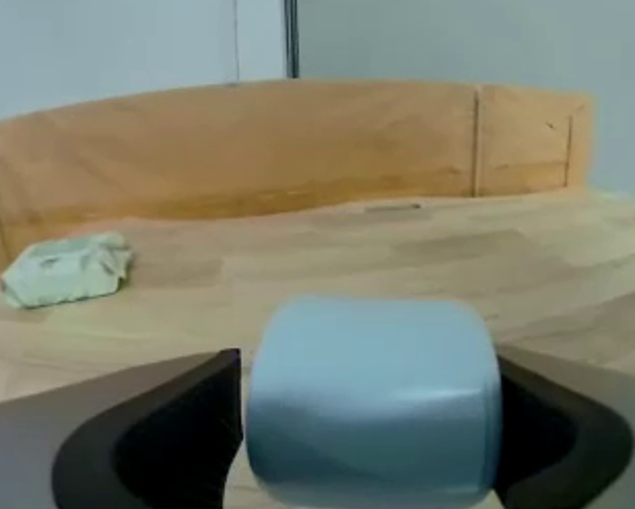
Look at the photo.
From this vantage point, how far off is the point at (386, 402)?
6.8 centimeters
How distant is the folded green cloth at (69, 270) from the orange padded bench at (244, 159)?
37.7 centimeters
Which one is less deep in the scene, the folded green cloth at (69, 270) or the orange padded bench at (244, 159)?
The folded green cloth
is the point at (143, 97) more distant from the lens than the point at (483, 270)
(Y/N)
Y
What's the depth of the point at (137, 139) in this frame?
57.6 centimeters
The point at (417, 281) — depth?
39.6 centimeters
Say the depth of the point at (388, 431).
6.7 centimeters
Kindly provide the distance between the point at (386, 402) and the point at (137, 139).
69.3 centimeters
